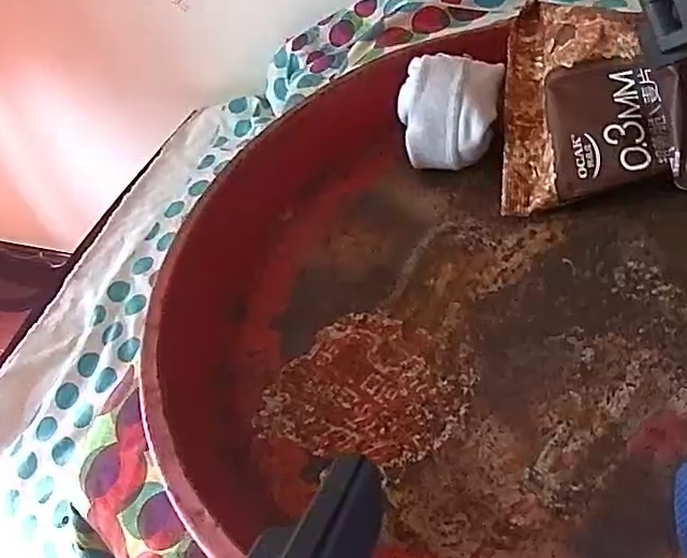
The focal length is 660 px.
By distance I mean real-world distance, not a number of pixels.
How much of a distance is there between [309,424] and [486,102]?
0.16 m

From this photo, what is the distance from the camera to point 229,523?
188mm

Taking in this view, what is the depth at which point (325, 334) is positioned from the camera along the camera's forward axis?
0.27 m

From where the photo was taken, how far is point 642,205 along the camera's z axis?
0.863ft

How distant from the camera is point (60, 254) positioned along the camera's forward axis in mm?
1420

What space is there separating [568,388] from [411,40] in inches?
11.88

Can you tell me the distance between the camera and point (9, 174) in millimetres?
1258

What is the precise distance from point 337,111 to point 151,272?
1.081 ft

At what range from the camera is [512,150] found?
0.28 metres

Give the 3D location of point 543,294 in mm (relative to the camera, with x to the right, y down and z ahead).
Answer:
(78, 6, 249)

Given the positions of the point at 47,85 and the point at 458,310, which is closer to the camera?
the point at 458,310

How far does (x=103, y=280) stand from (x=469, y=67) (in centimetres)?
44.7

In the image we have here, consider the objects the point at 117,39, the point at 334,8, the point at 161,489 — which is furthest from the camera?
the point at 117,39

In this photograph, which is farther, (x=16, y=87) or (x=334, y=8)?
(x=16, y=87)

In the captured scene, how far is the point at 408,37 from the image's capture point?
0.44 meters

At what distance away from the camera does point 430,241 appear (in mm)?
289

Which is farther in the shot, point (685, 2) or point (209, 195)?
point (209, 195)

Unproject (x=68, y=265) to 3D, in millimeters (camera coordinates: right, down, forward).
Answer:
(-299, -15, 664)

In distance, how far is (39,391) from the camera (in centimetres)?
54.7

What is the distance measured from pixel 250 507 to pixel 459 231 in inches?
5.83

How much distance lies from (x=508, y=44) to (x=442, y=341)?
153 mm

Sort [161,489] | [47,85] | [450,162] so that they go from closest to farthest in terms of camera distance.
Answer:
[161,489]
[450,162]
[47,85]

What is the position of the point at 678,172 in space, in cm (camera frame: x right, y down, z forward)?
(13.3, -4.4, 23.7)
